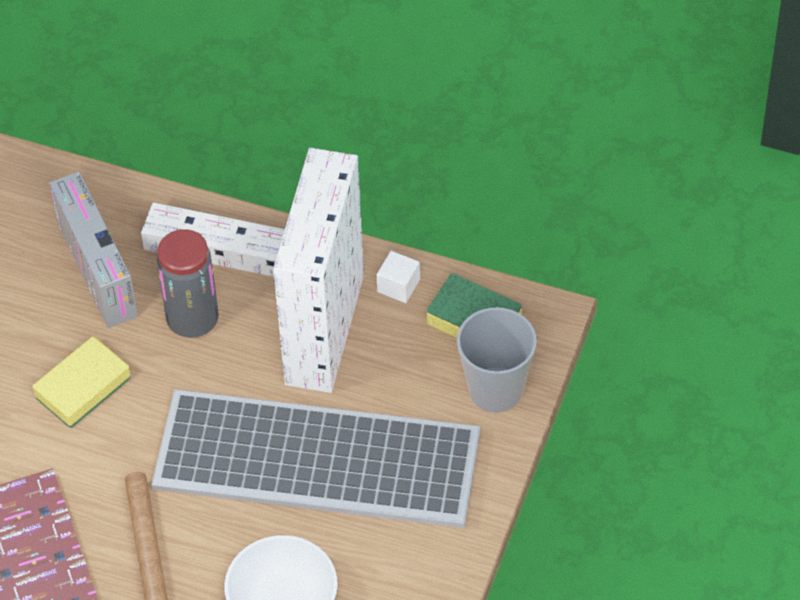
In terms of distance from the camera, does the jar near (187,283) exceed the point at (639,426)? Write 1 for yes and 0 for no.
Answer: 0
I'd like to know the distance between the box near (219,236) and the point at (67,511). Tell me briefly.
Answer: approx 0.40 m
how far between the point at (343,310) and the cup near (496,357)
Answer in a sentence.
Answer: I get 0.19 m.
How far is the point at (639,426) away from the point at (6,487)? Tell me briefly.
Answer: Estimated: 1.26 m.
camera to the cup near (496,357) distance pls
Tell me briefly.
Answer: Roughly 3.24 m.
What is the depth value of the box near (219,236)? Tell me briefly.
Answer: Depth: 3.33 m.
How far into the scene is the point at (343,310), counting from the camera? Tell me briefly.
Answer: Around 3.23 m.
